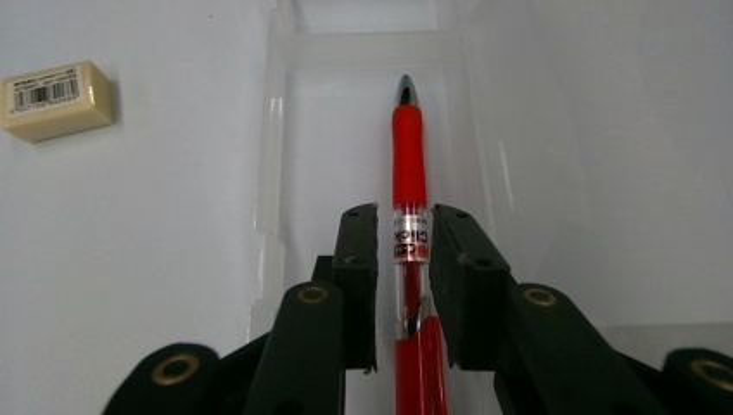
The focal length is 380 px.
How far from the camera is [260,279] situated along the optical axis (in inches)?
5.14

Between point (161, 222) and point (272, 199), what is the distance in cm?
4.1

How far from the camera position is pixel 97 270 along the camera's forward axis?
0.433 feet

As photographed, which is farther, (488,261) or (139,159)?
(139,159)

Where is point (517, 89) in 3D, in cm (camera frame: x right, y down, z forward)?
(6.2, -4.9, 15.4)

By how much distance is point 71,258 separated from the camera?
5.24 inches

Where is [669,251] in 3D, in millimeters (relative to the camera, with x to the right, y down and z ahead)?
(108, 16, 133)

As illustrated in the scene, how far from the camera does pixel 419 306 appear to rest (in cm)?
9.5

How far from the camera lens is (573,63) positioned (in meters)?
0.157

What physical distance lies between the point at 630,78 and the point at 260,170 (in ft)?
0.510

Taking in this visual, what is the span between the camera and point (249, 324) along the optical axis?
0.413ft

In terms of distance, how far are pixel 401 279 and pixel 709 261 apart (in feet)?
0.383

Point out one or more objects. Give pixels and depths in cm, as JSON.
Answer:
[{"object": "red pen", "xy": [410, 185], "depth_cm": 12.8}]

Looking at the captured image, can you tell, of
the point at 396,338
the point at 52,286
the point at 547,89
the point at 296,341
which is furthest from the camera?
the point at 547,89

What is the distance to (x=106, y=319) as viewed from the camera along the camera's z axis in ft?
0.416

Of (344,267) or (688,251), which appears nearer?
(344,267)

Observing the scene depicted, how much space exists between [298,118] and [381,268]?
0.228 ft

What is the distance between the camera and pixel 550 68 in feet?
0.514
